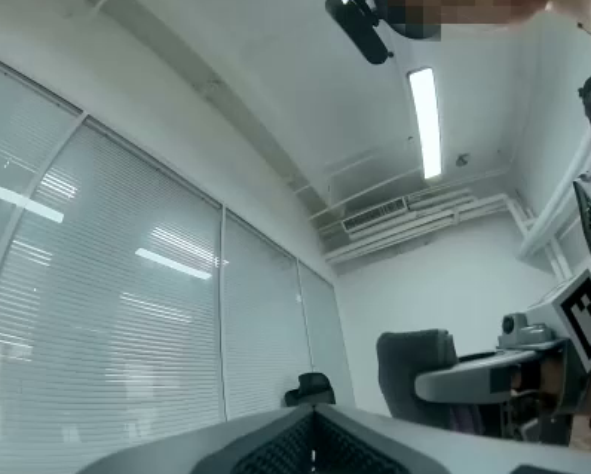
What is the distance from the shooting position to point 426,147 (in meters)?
1.744

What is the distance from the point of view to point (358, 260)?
10.023 ft

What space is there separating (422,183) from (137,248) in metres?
3.022

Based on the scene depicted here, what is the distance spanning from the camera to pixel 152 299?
880 millimetres

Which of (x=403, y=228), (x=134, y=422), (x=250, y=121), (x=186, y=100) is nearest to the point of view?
(x=134, y=422)

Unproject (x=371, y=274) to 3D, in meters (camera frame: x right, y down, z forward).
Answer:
(1.024, 0.472, 2.858)

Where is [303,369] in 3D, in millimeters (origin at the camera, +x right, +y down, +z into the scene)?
(62, 1059, 1585)

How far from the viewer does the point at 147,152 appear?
1174 millimetres

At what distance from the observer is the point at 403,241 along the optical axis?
2.905m

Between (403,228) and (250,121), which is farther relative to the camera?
(403,228)

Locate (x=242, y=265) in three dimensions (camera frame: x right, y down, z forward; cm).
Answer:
(-36.8, 18.9, 153.0)

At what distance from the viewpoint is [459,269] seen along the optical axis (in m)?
2.354

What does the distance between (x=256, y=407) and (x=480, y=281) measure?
2746 millimetres

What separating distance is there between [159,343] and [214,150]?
151.0 centimetres

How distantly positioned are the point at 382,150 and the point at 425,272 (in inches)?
61.29

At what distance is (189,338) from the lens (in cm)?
94.2

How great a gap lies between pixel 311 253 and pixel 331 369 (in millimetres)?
1345

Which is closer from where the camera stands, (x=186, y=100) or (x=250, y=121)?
(x=186, y=100)

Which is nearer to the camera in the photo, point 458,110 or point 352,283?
point 458,110

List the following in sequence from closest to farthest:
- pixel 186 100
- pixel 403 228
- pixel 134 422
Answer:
pixel 134 422 < pixel 186 100 < pixel 403 228

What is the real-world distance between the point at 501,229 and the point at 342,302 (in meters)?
2.351

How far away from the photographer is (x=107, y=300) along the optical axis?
0.706m

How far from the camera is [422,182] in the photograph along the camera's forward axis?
2.667m
